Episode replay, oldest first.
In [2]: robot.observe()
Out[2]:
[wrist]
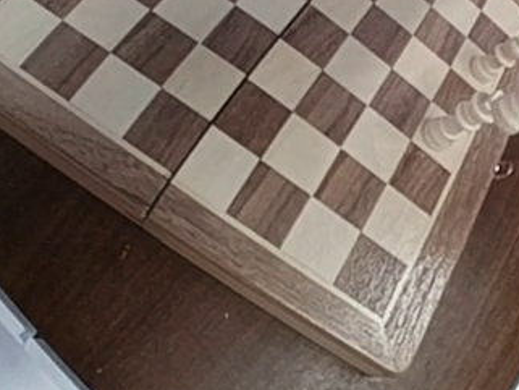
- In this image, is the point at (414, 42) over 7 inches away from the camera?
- yes
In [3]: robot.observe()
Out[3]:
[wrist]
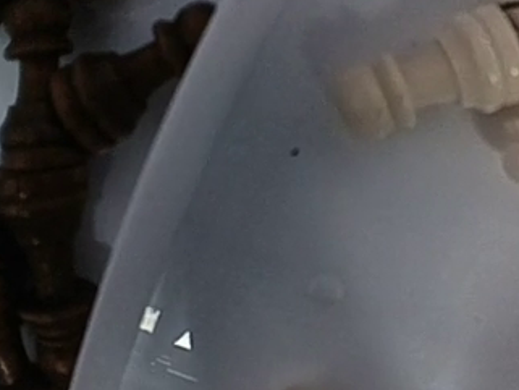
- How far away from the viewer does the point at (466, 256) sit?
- It's about 3.5 inches away.
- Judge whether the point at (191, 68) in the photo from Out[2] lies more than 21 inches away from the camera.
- no
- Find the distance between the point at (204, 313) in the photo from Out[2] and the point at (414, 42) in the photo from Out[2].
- They're about 7.5 inches apart.
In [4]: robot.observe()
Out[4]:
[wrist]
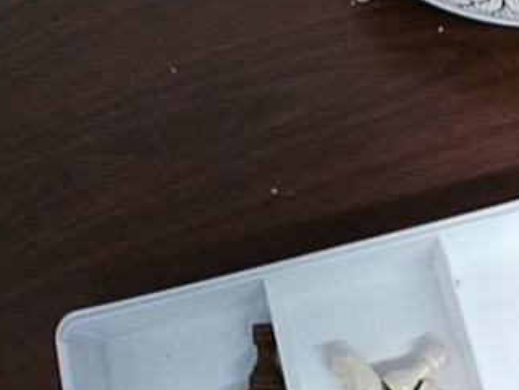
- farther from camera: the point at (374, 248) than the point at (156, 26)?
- no
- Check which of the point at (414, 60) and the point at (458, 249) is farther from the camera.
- The point at (414, 60) is further.
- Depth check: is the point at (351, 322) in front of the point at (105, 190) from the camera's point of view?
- yes
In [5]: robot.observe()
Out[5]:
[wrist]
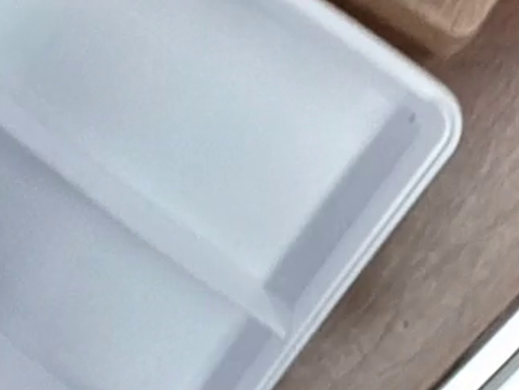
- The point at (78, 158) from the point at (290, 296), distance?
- Estimated: 3.6 inches.
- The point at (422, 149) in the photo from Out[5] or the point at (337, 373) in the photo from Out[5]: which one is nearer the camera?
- Closer: the point at (422, 149) in the photo from Out[5]
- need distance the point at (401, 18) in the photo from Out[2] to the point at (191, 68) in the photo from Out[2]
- approx 5.1 inches
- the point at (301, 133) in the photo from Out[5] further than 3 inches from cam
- yes
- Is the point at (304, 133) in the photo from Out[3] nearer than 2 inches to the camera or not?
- no
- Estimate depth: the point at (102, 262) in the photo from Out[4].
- It's roughly 11.7 inches from the lens.
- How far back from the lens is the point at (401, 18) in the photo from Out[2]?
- It's roughly 11.8 inches from the lens.
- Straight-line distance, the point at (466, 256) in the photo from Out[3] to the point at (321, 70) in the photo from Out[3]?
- ~1.6 inches
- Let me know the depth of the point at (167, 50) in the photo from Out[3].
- Maybe 3.0 inches.
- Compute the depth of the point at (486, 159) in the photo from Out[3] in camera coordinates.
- Around 3.3 inches.
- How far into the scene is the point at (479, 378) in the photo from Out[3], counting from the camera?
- Somewhere near 3.6 inches.
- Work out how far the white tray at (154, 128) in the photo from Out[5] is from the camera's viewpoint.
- It's roughly 7.4 inches from the lens.
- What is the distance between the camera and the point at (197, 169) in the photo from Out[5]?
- It's about 7.4 inches away.
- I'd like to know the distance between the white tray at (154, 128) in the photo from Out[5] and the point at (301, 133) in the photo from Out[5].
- Around 2.0 inches.
